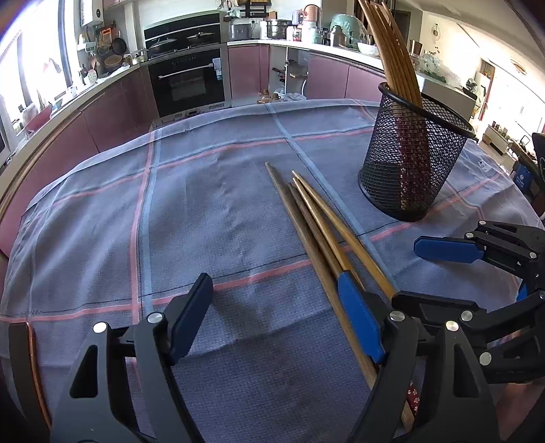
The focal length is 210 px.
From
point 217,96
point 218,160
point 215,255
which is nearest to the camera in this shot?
point 215,255

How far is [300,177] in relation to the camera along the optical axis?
0.604 feet

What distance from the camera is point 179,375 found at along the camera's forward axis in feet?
0.275

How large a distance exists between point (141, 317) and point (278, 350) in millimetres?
87

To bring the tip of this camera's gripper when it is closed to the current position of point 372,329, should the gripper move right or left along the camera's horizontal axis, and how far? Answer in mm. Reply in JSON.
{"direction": "right", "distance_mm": 39}

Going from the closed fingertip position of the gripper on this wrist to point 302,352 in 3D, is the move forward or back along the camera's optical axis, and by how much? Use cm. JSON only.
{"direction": "back", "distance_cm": 3.3}

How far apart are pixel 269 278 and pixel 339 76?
110.9 centimetres

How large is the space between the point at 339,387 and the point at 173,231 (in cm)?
15.2

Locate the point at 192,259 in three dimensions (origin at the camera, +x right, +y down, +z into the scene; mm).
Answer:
(-55, 26, 133)

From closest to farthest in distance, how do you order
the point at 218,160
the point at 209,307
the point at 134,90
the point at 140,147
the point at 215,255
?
the point at 209,307 < the point at 215,255 < the point at 218,160 < the point at 140,147 < the point at 134,90

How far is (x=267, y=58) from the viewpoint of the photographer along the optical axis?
1587mm

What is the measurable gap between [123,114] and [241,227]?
60.49 inches

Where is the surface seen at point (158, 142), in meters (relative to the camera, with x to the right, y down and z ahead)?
(-0.149, -0.100, 0.226)

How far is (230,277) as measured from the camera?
0.414 ft

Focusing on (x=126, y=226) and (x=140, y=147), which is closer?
(x=126, y=226)

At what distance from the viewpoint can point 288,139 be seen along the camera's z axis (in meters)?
0.233

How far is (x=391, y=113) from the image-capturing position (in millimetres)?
119

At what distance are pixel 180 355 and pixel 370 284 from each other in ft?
0.384

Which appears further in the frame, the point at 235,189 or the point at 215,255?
the point at 235,189

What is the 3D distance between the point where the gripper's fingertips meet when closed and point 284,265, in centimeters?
0.9

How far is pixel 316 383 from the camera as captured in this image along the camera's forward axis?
85 mm

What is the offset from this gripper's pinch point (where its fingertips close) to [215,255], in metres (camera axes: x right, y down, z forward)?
(-0.039, -0.011, 0.005)

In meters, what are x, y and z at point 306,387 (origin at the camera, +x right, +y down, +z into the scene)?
(0.017, 0.088, 0.084)

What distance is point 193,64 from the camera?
152.3 cm

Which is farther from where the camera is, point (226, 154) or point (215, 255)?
point (226, 154)

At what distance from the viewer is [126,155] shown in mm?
214

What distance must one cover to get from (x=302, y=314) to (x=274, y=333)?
2.0 centimetres
